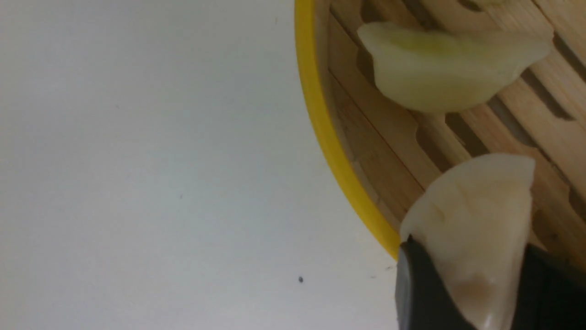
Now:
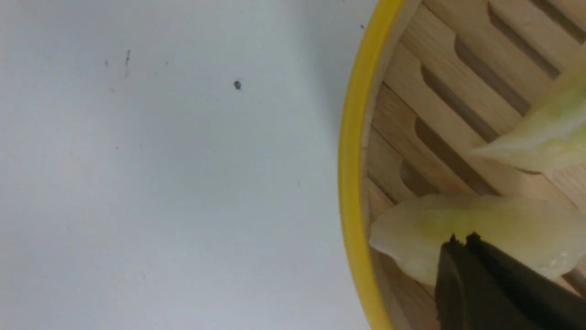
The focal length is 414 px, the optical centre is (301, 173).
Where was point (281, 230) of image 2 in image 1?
[241, 70]
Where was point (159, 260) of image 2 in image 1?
[118, 97]
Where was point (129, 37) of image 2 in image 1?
out of view
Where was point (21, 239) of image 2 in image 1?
out of view
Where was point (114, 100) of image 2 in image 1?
out of view
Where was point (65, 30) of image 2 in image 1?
out of view
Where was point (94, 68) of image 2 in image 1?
out of view
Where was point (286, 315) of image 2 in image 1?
[238, 156]
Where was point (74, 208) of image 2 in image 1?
[37, 42]
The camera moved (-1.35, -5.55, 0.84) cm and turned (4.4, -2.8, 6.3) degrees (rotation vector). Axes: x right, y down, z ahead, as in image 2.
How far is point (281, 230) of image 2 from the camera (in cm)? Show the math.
Match in image 1: (241, 70)
Lens distortion: small
Without the rotation = (241, 70) rotated by (-4.4, 2.8, -6.3) degrees = (253, 110)
Shift in y = 110 - 230 = -120 px
Pixels from centre = 110 - 173 = -63 px
Depth = (focal length * move down - pixels from centre * move ahead) / shift = (414 * (-5.55) - (-63) * 0.84) / (-120) = (-2297.7 - (-52.92)) / (-120) = -2244.78 / (-120) = 18.7 cm
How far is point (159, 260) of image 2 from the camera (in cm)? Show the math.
Match in image 1: (118, 97)
Lens distortion: small
Without the rotation = (118, 97) rotated by (-4.4, 2.8, -6.3) degrees = (138, 149)
Shift in y = 149 - 260 = -111 px
Pixels from centre = 149 - 173 = -24 px
Depth = (focal length * move down - pixels from centre * move ahead) / shift = (414 * (-5.55) - (-24) * 0.84) / (-111) = (-2297.7 - (-20.16)) / (-111) = -2277.54 / (-111) = 20.5 cm
